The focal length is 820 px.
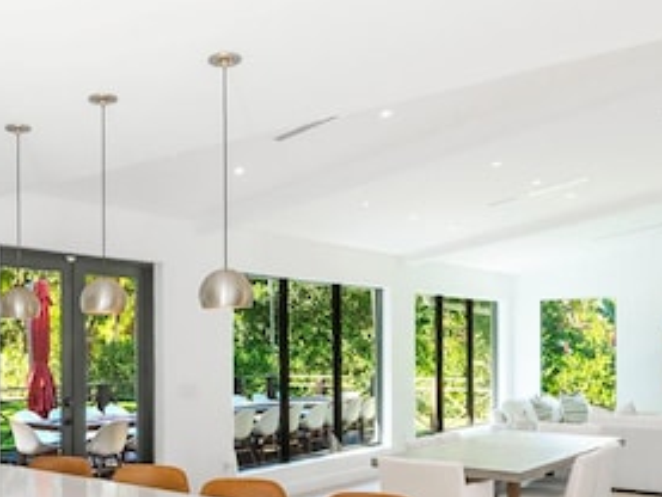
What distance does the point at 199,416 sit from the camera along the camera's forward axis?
22.8 ft

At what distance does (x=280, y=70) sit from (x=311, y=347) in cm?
578

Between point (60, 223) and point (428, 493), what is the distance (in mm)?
3198

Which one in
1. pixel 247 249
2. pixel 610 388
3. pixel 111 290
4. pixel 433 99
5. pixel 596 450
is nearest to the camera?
pixel 111 290

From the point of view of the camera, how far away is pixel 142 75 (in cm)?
328

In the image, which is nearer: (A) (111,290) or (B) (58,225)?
(A) (111,290)

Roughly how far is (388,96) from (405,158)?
2.64m

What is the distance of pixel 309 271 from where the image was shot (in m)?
8.63

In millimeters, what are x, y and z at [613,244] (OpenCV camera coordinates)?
(3858, 32, 12790)

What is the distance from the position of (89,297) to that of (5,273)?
7.37 feet

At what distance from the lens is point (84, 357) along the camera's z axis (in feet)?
19.6

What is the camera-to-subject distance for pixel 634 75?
17.8 ft

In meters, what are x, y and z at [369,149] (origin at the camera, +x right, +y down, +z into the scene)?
(0.23, -0.69, 6.21)

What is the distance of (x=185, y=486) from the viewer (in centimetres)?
389

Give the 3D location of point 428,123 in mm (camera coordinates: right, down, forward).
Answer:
(599, -801, 5811)

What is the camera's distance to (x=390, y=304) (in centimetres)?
1009

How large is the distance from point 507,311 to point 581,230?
231 cm

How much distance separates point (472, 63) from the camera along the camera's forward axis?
11.2 feet

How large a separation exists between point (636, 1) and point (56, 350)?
439 cm

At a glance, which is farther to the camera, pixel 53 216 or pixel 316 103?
pixel 53 216

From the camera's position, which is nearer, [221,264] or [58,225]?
[58,225]

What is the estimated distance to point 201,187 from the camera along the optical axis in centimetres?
616

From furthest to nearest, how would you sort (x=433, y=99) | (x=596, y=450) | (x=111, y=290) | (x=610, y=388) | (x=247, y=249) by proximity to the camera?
(x=610, y=388), (x=247, y=249), (x=596, y=450), (x=433, y=99), (x=111, y=290)
